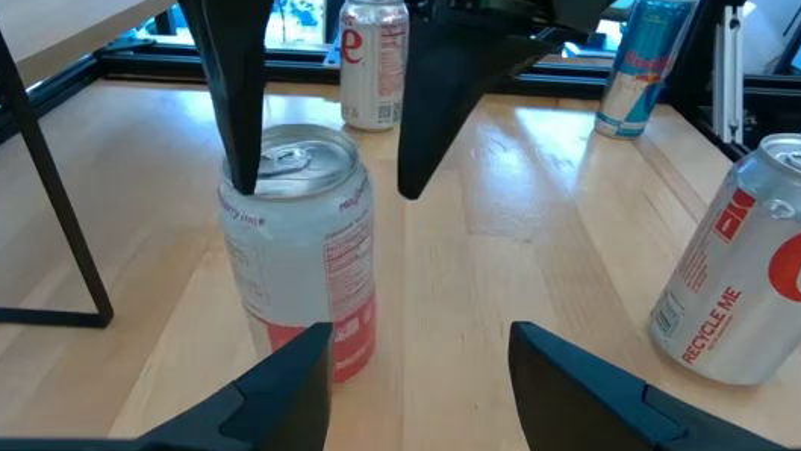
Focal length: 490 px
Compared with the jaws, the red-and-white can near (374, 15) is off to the left.
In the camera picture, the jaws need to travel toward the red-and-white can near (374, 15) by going up.
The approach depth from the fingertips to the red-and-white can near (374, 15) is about 0.385 m.
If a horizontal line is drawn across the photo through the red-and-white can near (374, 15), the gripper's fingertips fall below it.
